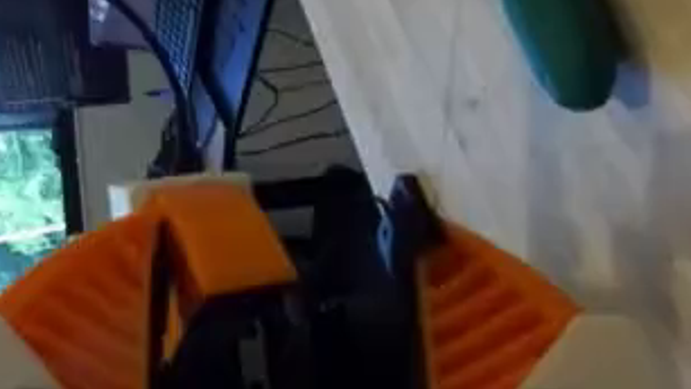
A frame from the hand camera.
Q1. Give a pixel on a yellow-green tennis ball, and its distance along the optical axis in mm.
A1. not in frame

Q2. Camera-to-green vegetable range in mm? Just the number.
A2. 303

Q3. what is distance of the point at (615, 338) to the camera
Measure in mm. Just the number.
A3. 138

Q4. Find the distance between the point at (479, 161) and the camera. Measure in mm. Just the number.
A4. 428

